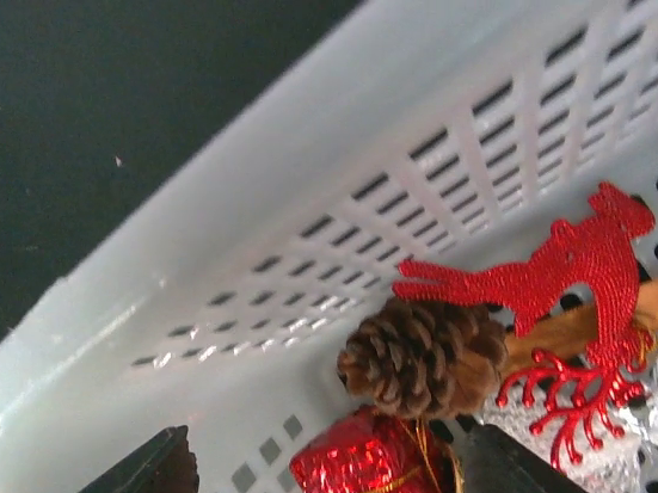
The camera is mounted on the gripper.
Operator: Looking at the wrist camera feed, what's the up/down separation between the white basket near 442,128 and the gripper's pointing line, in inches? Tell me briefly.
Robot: Should be 2.5 inches up.
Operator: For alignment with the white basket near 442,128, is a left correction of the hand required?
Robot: no
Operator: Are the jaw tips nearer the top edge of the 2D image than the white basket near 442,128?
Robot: No.
